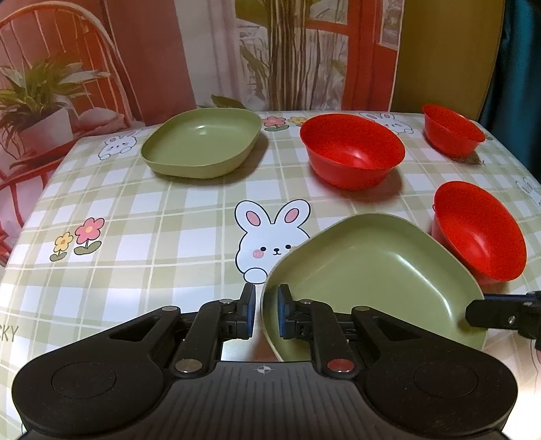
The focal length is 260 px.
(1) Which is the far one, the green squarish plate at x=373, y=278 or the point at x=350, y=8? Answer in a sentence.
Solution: Of the green squarish plate at x=373, y=278 and the point at x=350, y=8, the camera is farther from the point at x=350, y=8.
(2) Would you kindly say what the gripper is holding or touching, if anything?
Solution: A large pale green dish
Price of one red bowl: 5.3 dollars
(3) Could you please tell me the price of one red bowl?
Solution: One red bowl costs 5.3 dollars.
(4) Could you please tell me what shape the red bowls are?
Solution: The red bowls are round.
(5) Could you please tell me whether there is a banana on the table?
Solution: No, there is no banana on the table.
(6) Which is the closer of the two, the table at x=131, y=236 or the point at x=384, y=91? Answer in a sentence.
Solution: Of the table at x=131, y=236 and the point at x=384, y=91, the camera is closer to the table at x=131, y=236.
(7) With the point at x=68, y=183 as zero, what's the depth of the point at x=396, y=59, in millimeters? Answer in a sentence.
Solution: The point at x=396, y=59 is farther from the camera than the point at x=68, y=183 by 57 millimeters.
